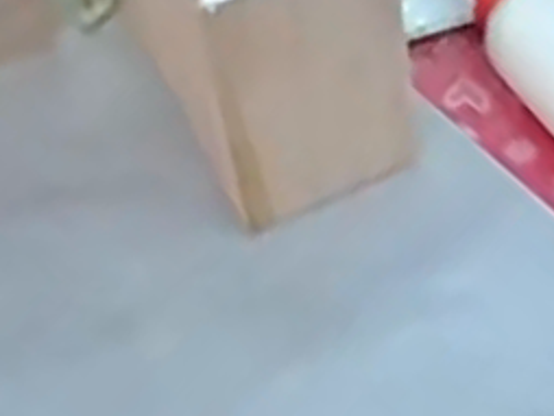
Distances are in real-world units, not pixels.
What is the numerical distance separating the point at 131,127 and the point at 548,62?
19.4 centimetres

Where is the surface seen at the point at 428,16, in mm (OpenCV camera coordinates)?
(77, -98, 676)

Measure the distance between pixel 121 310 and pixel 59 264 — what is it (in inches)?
1.37

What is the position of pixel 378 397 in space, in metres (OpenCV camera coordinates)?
(0.040, 0.074, 0.527)

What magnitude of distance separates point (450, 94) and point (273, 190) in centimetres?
13.0

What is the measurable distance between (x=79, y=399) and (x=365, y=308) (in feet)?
0.389

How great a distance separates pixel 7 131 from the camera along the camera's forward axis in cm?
60.8

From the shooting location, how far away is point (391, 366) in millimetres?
534

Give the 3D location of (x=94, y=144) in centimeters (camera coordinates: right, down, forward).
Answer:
(-8.1, -2.8, 60.1)

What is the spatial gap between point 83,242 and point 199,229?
4.9 centimetres

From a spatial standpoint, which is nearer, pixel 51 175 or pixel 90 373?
pixel 90 373

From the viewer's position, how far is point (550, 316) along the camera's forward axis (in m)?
0.552

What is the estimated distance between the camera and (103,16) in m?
0.646

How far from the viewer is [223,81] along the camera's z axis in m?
0.539

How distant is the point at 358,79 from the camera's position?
563 mm

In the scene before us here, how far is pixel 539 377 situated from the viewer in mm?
531

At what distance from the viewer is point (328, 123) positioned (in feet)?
1.856

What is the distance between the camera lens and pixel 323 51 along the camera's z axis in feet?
1.804

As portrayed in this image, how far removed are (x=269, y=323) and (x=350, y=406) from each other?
1.88 inches
